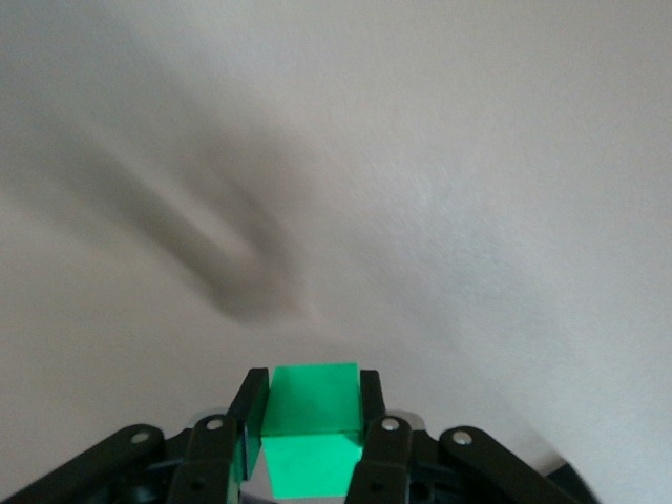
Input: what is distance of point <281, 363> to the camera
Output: 0.189 m
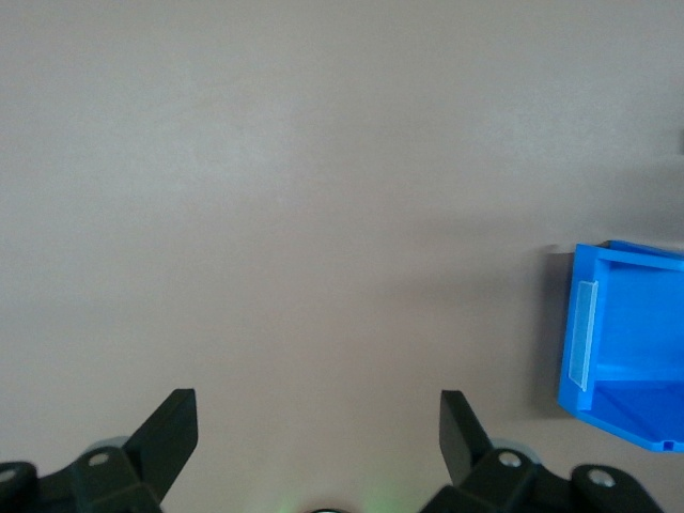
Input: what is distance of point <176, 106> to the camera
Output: 0.544 m
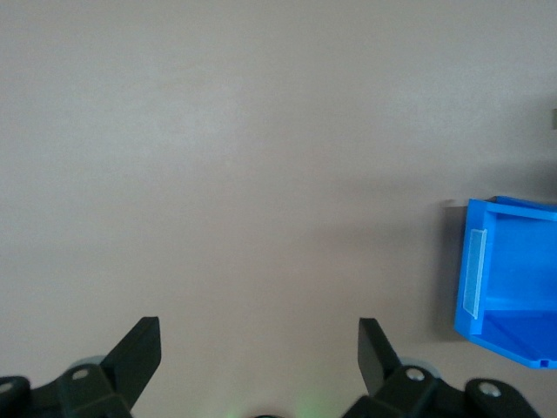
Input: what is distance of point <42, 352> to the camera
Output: 0.631 m
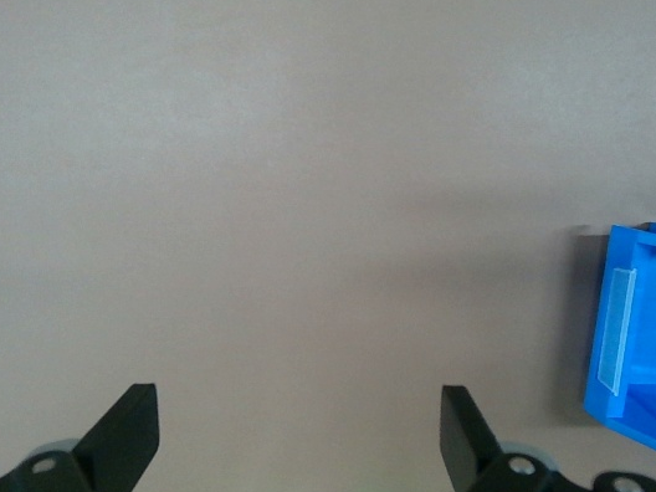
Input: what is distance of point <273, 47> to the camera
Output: 0.536 m
